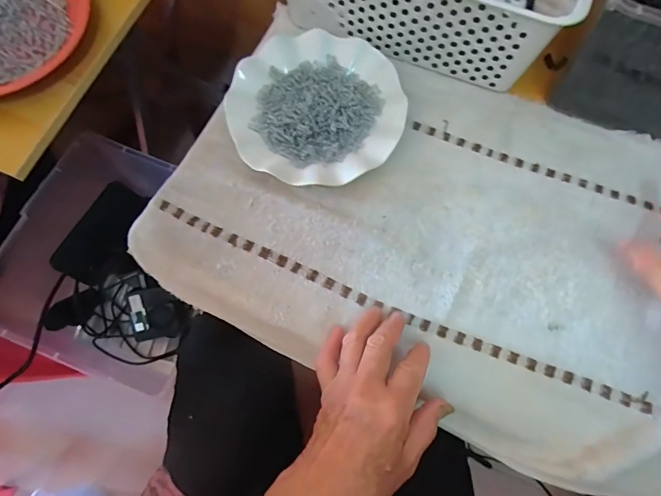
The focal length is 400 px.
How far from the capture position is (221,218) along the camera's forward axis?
0.401 metres

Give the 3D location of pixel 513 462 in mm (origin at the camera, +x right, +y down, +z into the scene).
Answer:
(160, 187, 345)

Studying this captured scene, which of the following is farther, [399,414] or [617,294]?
[617,294]

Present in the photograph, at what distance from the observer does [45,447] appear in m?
0.843

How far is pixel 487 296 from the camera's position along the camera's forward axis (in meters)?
0.381

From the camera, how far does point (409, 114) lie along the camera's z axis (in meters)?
0.437

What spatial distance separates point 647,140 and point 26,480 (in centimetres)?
119.5

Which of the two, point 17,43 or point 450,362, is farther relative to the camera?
point 17,43

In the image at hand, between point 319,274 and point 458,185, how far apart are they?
0.580ft

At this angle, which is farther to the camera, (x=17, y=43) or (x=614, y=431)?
(x=17, y=43)

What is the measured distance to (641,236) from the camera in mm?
405

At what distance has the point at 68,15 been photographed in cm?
42.3

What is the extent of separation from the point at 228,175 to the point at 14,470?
2.778 ft

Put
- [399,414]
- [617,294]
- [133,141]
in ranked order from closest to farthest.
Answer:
[399,414] < [617,294] < [133,141]

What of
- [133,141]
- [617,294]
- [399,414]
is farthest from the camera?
[133,141]

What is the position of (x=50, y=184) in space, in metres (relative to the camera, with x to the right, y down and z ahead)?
(-0.406, -0.093, 0.579)

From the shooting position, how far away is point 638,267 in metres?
0.349

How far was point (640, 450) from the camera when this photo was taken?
328 millimetres

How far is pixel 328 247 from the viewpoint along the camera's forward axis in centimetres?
39.1

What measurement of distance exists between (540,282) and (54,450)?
100.3 cm

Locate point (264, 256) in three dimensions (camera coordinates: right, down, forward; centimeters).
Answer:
(-6.4, 0.8, 38.8)

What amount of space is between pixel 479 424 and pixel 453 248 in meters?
0.164

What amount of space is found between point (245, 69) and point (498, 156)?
288 millimetres
